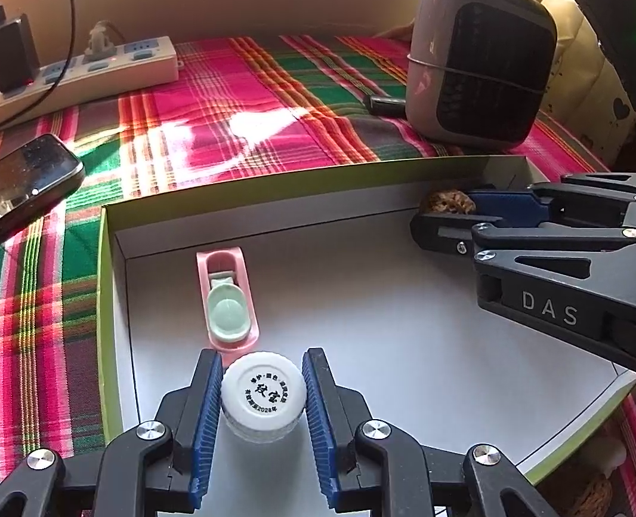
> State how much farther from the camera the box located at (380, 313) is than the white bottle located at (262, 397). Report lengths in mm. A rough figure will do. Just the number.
52
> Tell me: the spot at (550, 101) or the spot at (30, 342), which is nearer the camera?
spot at (30, 342)
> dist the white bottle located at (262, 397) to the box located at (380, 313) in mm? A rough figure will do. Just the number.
70
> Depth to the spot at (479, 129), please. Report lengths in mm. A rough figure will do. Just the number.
244
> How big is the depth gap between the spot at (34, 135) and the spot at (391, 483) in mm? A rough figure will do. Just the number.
154
